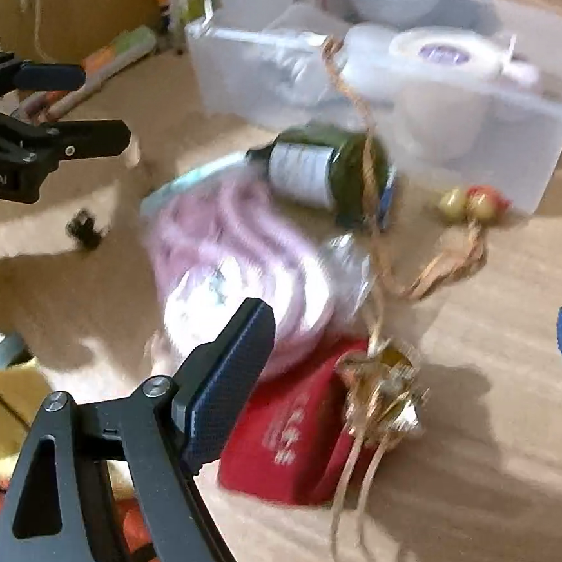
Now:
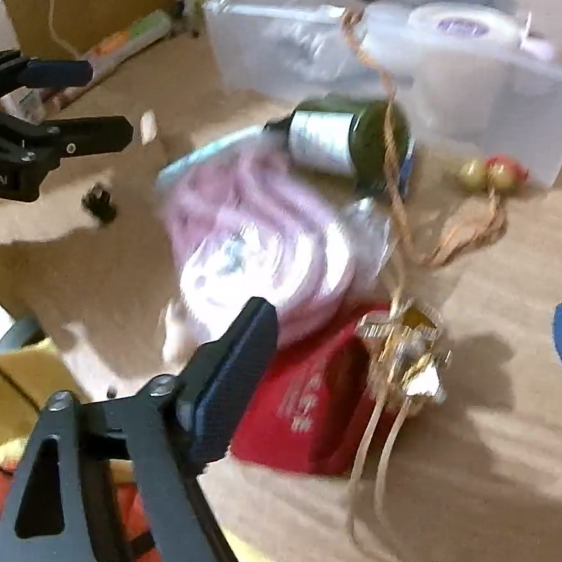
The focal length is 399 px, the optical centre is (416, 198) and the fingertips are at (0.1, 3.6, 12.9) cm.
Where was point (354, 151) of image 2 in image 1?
[333, 183]
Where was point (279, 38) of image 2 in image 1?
[260, 62]
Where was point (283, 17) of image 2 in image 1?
[263, 43]
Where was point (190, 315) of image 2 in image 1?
[174, 350]
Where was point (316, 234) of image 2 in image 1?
[296, 270]
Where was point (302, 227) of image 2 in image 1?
[283, 262]
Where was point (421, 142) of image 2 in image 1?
[402, 171]
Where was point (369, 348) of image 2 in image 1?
[348, 384]
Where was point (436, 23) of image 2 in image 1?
[418, 50]
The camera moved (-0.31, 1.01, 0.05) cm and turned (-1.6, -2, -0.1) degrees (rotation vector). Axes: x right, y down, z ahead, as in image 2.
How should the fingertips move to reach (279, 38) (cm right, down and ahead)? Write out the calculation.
Same point in image 1: (260, 62)
Lens distortion: too large to triangulate
Depth by eye ≈ 22.7 cm
Right of the camera ≈ -8.6 cm
Down from the camera ≈ -10.1 cm
From the fingertips = (right, down, depth) − fingertips = (-8.6, -10.1, 22.7) − (0.1, 3.6, 12.9) = (-8.7, -13.7, 9.8) cm
Between the fingers? no
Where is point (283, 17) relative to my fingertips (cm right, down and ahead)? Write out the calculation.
Same point in image 1: (263, 43)
Lens distortion: too large to triangulate
Depth by eye ≈ 21.2 cm
Right of the camera ≈ -8.0 cm
Down from the camera ≈ -10.9 cm
From the fingertips = (right, down, depth) − fingertips = (-8.0, -10.9, 21.2) − (0.1, 3.6, 12.9) = (-8.1, -14.5, 8.3) cm
Between the fingers? no
